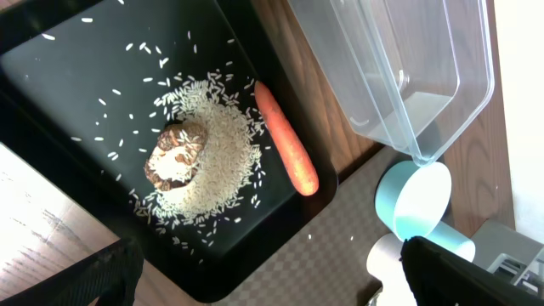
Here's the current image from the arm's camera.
1. In this image, would the carrot be right or left of the black tray at pixel (63, 72)? Format: JSON
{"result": "right"}
2. Measured from the camera, is the black tray at pixel (63, 72) closer or farther than the carrot? Format: JSON
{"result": "closer"}
3. To drag the black tray at pixel (63, 72) across to the carrot, does it go up or down in the image? Format: JSON
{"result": "down"}
